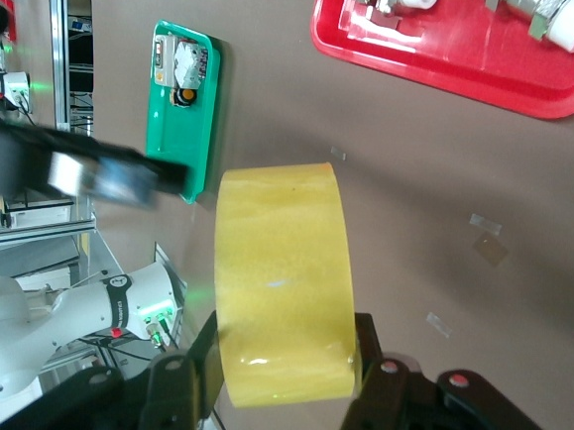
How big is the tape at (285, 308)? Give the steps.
Physical span ~ 9.0 cm
Opposite edges: (273, 167), (292, 401)
Span in pixels = sqrt((292 - 273)**2 + (401 - 167)**2) = 235 px
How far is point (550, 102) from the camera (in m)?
0.302
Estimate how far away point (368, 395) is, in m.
0.100
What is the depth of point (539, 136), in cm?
33.6
